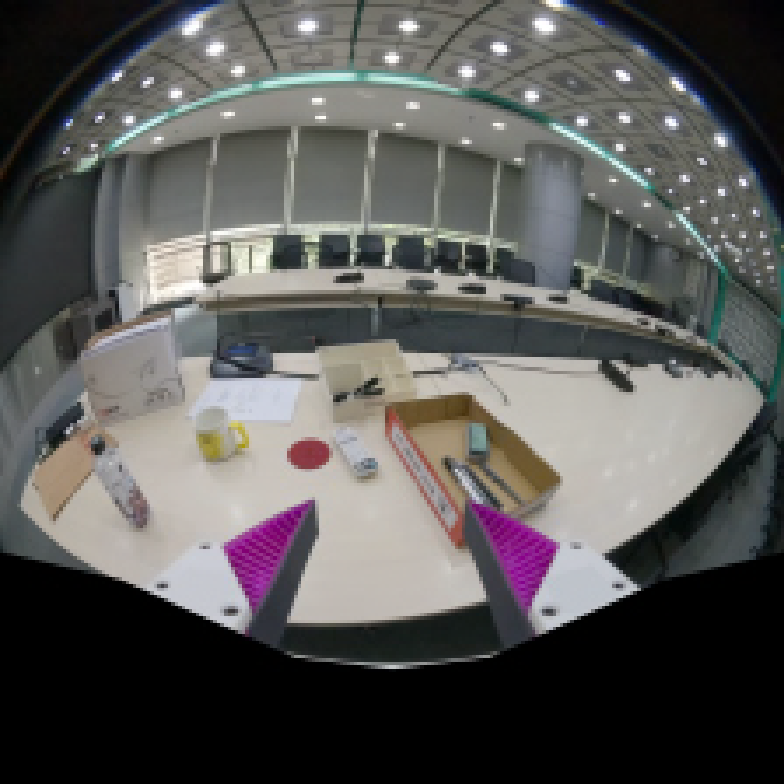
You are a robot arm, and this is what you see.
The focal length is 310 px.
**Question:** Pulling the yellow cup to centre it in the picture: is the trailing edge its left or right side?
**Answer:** left

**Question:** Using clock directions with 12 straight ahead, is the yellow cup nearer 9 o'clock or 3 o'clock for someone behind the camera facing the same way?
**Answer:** 9 o'clock

